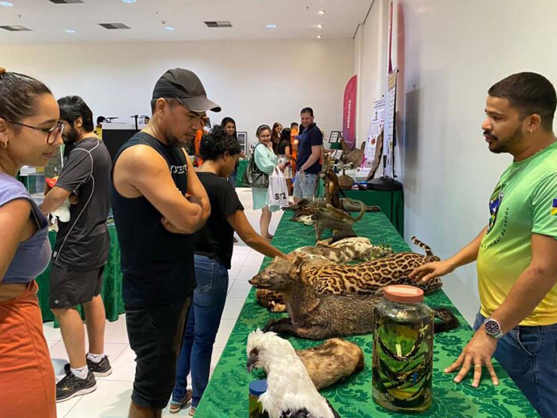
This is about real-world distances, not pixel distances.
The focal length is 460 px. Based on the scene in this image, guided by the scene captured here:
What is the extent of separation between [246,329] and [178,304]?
0.31 m

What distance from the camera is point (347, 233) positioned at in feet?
9.62

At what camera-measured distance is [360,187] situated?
464cm

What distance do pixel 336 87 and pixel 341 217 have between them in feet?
35.6

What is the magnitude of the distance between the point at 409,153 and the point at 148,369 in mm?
3731

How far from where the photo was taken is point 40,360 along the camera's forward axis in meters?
1.14

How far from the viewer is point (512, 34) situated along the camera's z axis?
7.47ft

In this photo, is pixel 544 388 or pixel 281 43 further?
pixel 281 43

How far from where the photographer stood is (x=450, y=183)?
3.29 m

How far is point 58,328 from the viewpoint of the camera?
352 cm

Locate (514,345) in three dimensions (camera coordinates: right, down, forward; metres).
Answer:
(0.75, 0.44, 1.48)

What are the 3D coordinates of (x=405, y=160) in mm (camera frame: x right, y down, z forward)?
(1370, -520, 4970)

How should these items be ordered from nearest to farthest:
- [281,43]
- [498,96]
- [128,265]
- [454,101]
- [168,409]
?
[498,96] < [128,265] < [168,409] < [454,101] < [281,43]

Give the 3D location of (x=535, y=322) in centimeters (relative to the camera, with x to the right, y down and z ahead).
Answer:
(79, 35, 143)

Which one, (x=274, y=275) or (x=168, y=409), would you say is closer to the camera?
(x=274, y=275)

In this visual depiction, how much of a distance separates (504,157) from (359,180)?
3.05 meters

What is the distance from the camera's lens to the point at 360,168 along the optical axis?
6.65 meters

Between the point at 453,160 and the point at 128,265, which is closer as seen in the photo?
the point at 128,265

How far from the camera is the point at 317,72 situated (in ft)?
43.1

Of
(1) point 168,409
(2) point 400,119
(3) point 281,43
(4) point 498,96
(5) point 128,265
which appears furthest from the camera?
(3) point 281,43

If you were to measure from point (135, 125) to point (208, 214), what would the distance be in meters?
4.45

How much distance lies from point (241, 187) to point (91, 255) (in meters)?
9.10

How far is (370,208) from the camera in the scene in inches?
157
